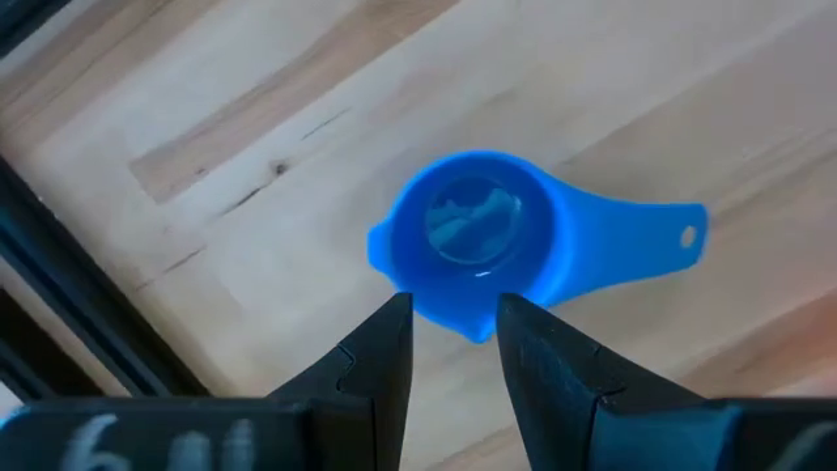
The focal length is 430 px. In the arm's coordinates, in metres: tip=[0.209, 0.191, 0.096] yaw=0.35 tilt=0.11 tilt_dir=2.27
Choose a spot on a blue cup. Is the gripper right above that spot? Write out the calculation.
Blue cup: pixel (492, 230)
Going straight down, the gripper lands at: (450, 228)
Gap right in the image ≈ 0.021 m
Gap up in the image ≈ -0.001 m
Image right, in the arm's axes = (cos(yaw), sin(yaw)) = (cos(0.35), sin(0.35)) = (0.939, 0.343)
Image up, in the arm's axes = (-sin(yaw), cos(yaw)) = (-0.343, 0.939)
Move = gap right * image right + gap up * image up = 0.021 * (0.939, 0.343) + (-0.001) * (-0.343, 0.939) = (0.020, 0.006) m
New position = tip + move = (0.209, 0.191) + (0.020, 0.006) = (0.229, 0.197) m
Distance to move = sqrt(0.020^2 + 0.006^2) = 0.021 m
Lined up (within 0.02 m)? 0.021 >= 0.02, so no
